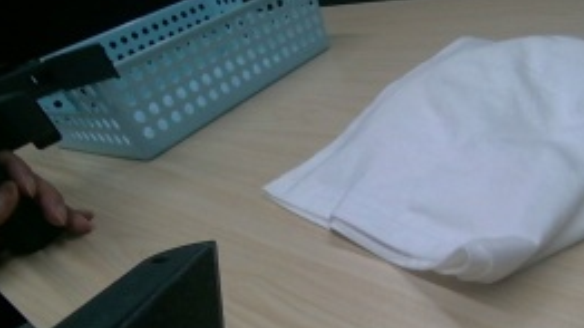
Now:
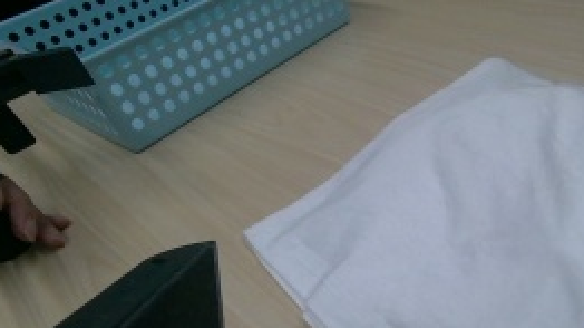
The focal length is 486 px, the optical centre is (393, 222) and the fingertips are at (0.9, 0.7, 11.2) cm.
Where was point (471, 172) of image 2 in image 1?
[461, 98]
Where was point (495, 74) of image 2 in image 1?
[468, 45]
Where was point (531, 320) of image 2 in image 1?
[534, 176]
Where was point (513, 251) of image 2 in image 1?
[509, 139]
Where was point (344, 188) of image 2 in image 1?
[351, 137]
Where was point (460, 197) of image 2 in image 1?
[455, 116]
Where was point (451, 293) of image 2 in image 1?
[461, 175]
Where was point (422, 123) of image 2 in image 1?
[412, 81]
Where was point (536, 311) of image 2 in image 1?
[537, 170]
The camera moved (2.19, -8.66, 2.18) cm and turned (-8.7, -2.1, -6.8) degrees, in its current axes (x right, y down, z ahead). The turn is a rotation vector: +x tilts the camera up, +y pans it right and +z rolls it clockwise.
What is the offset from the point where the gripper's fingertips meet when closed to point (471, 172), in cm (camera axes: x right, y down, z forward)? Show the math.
Match in image 1: (461, 98)
Lens distortion: small
With the camera's turn undone = (461, 98) rotated by (8.7, 2.1, 6.8) degrees = (503, 25)
Shift in y = 25 − 172 = -147 px
Pixels from centre = 25 − 222 = -197 px
Depth = (focal length × move down − pixels from centre × move ahead) ÷ shift = (486 × (-8.66) − (-197) × 2.18) ÷ (-147) = (-4208.76 − (-429.46)) ÷ (-147) = -3779.3 ÷ (-147) = 25.7 cm
Right of the camera = (x − centre x) × depth ÷ focal length = (471 − 393) × 25.7 ÷ 486 = 4.1 cm
Down from the camera = (y − centre y) × depth ÷ focal length = (172 − 222) × 25.7 ÷ 486 = -2.6 cm
From the fingertips = (right, down, depth) − fingertips = (4.1, -2.6, 25.7) − (0.9, 0.7, 11.2) = (3.2, -3.3, 14.5) cm
Would closing now pinch that exact spot? no
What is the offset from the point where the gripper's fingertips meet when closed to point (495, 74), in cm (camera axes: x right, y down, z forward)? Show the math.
Match in image 1: (468, 45)
Lens distortion: small
With the camera's turn undone = (468, 45) rotated by (8.7, 2.1, 6.8) degrees = (519, -33)
Shift in y = -33 − 74 = -107 px
Pixels from centre = -33 − 222 = -255 px
Depth = (focal length × move down − pixels from centre × move ahead) ÷ shift = (486 × (-8.66) − (-255) × 2.18) ÷ (-107) = (-4208.76 − (-555.9)) ÷ (-107) = -3652.86 ÷ (-107) = 34.1 cm
Right of the camera = (x − centre x) × depth ÷ focal length = (495 − 393) × 34.1 ÷ 486 = 7.2 cm
Down from the camera = (y − centre y) × depth ÷ focal length = (74 − 222) × 34.1 ÷ 486 = -10.4 cm
From the fingertips = (right, down, depth) − fingertips = (7.2, -10.4, 34.1) − (0.9, 0.7, 11.2) = (6.3, -11.1, 22.9) cm
Would closing now pinch that exact spot? no
